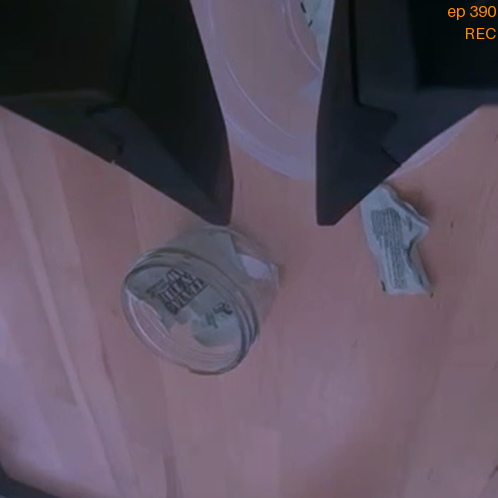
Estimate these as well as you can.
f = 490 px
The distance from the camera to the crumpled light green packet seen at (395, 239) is 232 millimeters.
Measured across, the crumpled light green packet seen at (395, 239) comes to 26 millimeters.
